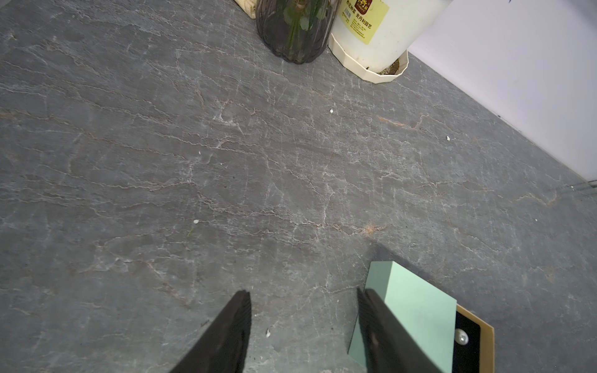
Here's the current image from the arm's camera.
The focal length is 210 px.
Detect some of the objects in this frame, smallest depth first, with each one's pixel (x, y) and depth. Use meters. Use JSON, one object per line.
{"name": "light green box", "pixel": [428, 314], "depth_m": 0.211}
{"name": "dark glass vase", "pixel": [297, 31], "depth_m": 0.262}
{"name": "white plastic pot", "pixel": [375, 33], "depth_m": 0.284}

